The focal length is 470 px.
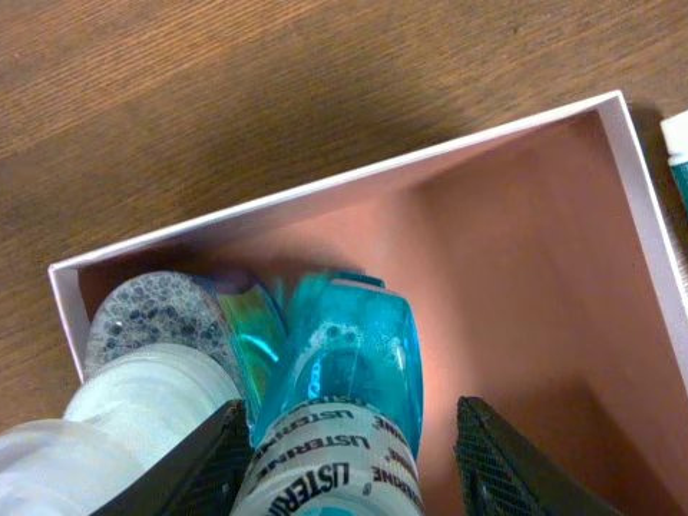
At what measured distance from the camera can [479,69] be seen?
0.782ft

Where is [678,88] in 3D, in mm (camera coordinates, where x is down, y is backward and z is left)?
(-89, -236, -175)

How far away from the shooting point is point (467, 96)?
0.783 ft

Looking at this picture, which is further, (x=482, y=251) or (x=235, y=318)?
(x=482, y=251)

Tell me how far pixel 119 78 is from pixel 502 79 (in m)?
0.198

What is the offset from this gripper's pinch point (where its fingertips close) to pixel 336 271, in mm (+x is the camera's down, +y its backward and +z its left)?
(-27, -143, 6)

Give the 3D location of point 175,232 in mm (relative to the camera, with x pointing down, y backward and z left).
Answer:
(-8, -158, 56)

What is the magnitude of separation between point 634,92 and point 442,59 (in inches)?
4.01

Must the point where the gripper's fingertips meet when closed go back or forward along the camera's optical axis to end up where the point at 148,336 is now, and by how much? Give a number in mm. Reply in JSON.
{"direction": "forward", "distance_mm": 41}

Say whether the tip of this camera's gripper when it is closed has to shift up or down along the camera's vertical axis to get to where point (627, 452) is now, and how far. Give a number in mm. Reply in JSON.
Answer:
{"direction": "down", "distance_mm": 66}

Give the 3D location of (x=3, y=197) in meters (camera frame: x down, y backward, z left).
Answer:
(-0.031, -0.243, 0.175)

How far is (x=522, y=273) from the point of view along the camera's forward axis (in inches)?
9.31

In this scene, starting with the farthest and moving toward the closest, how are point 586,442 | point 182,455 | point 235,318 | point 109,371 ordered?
point 586,442
point 235,318
point 109,371
point 182,455

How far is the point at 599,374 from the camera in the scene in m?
0.234

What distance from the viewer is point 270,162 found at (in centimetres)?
24.0

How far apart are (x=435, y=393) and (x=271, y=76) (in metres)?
0.183

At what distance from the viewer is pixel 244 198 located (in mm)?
240

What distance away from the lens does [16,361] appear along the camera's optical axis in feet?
0.796

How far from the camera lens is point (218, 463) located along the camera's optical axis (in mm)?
75

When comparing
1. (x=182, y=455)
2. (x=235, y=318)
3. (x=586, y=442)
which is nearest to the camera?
(x=182, y=455)

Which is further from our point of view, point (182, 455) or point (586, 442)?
point (586, 442)

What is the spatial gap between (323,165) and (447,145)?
10.0 centimetres

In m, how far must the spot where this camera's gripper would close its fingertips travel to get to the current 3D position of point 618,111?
0.128

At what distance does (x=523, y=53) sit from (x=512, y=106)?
2.8 cm

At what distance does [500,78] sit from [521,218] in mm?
74

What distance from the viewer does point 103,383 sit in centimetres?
11.1

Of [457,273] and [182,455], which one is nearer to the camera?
[182,455]
